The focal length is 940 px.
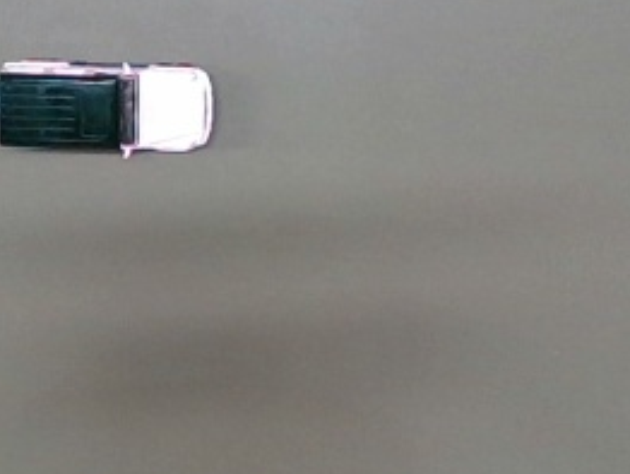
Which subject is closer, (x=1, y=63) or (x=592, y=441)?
(x=1, y=63)

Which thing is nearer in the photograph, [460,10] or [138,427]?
[460,10]

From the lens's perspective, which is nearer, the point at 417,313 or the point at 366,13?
the point at 366,13

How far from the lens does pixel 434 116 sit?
1.931ft

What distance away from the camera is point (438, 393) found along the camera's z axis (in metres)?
0.63

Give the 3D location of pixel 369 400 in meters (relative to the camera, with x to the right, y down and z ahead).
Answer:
(0.035, 0.108, 0.632)

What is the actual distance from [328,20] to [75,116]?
16.5 cm

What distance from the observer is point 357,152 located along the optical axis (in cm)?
59.1

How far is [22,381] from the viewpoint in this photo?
2.018 ft

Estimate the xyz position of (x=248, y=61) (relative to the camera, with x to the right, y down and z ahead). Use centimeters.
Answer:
(-4.1, -10.9, 57.3)

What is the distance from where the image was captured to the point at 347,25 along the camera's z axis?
0.57m

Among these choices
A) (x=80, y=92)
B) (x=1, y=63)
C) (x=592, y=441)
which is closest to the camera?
(x=80, y=92)

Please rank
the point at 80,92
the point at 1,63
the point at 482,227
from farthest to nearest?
the point at 482,227, the point at 1,63, the point at 80,92

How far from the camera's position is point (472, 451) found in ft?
2.12

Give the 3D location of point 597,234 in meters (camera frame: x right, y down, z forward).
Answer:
(0.183, -0.002, 0.613)

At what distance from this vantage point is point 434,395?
634 millimetres

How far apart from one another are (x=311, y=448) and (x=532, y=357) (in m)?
0.16

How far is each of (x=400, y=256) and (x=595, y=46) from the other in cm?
18.0

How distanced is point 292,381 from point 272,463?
6.0 cm

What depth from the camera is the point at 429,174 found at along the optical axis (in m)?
0.60

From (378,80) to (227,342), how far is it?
0.645 feet

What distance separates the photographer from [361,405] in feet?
2.08

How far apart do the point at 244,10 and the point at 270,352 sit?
0.22m
